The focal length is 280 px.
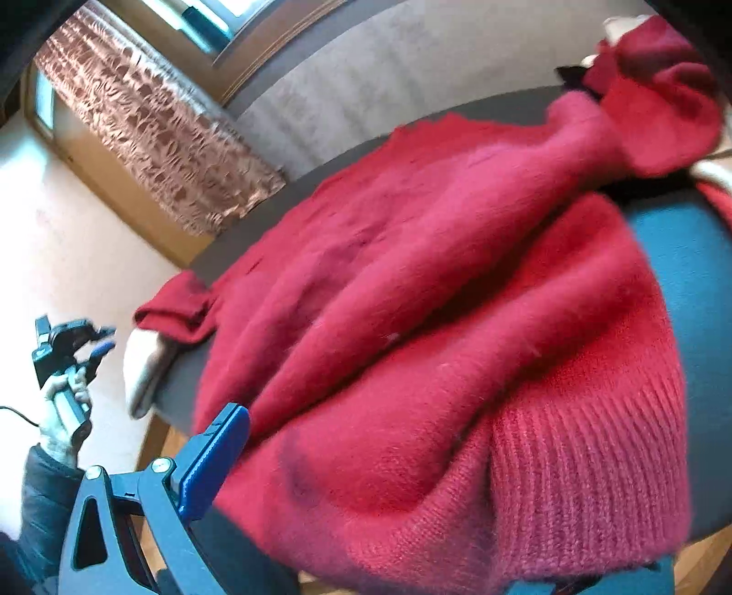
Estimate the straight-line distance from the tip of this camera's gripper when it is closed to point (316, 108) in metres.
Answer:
0.70

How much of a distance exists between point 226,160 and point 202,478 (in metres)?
0.74

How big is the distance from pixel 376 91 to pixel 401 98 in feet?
0.19

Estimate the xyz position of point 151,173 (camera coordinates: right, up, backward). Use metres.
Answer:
(-0.652, 0.441, -0.579)

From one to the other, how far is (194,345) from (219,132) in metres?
0.50

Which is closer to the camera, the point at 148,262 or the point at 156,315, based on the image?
the point at 156,315

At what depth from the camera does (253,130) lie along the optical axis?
2.037 feet

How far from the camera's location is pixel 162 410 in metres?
0.34

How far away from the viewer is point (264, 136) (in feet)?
2.10

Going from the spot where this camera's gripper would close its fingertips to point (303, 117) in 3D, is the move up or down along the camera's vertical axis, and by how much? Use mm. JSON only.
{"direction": "up", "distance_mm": 551}

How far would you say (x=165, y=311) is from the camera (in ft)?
1.20

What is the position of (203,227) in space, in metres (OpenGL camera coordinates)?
(-0.536, 0.302, -0.783)

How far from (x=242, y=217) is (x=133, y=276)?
1197 millimetres

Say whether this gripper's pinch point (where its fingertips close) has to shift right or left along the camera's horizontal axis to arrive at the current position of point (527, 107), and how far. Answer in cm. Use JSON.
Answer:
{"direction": "right", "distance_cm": 20.5}

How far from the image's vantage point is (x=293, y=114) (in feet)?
1.85

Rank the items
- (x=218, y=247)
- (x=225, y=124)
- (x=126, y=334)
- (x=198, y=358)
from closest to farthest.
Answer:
(x=198, y=358) → (x=225, y=124) → (x=218, y=247) → (x=126, y=334)

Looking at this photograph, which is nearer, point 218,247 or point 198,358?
point 198,358

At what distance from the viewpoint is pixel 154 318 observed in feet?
1.21

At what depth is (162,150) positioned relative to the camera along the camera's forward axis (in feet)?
1.71

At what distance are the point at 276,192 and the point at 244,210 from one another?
159mm

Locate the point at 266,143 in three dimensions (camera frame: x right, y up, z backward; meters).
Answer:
(-0.288, 0.508, -0.663)

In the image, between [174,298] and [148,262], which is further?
[148,262]

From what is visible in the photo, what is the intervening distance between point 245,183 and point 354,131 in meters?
0.32

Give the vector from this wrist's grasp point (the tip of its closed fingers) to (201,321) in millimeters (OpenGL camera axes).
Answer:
(-259, 31, -258)

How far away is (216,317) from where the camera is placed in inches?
13.94

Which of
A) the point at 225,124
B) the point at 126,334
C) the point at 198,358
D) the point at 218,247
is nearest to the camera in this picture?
the point at 198,358

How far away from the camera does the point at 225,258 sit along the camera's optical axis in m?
0.53
